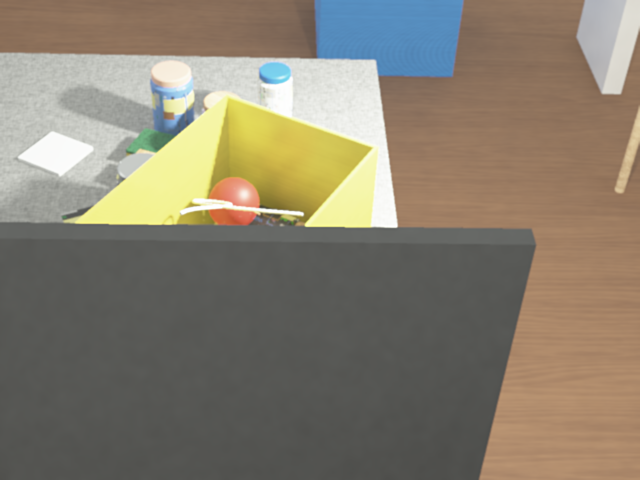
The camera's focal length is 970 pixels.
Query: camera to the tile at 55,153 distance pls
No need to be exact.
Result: I'd say 1.7 m.
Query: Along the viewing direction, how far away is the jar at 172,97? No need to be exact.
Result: The depth is 1.7 m.
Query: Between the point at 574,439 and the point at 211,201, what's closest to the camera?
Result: The closer one is the point at 211,201.
